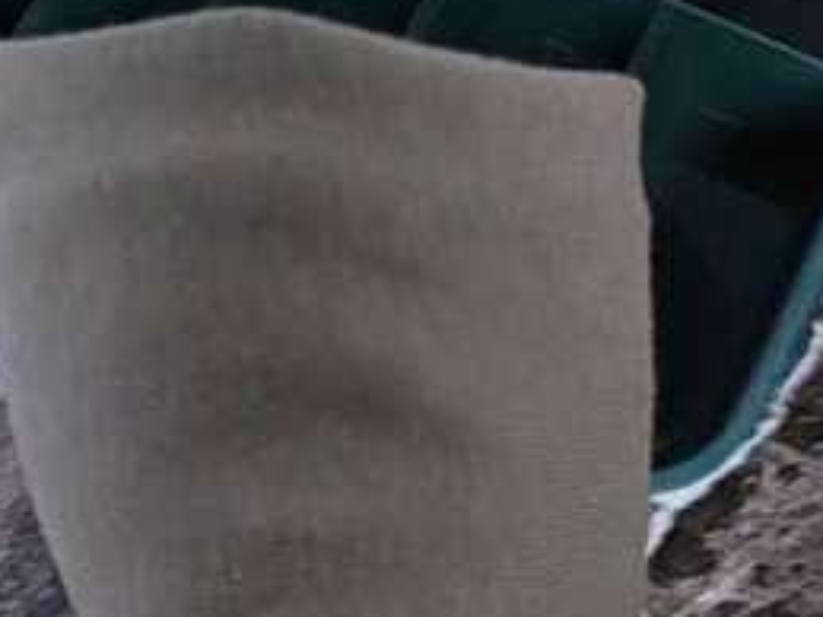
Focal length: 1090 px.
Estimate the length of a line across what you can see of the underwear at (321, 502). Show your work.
Physical size: about 4.3 cm
Edge pixels: (38, 514), (648, 490)
Size in pixels = sqrt((648 - 38)^2 + (514 - 490)^2) = 610 px
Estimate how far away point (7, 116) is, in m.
0.075
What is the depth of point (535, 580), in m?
0.069
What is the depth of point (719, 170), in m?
0.316
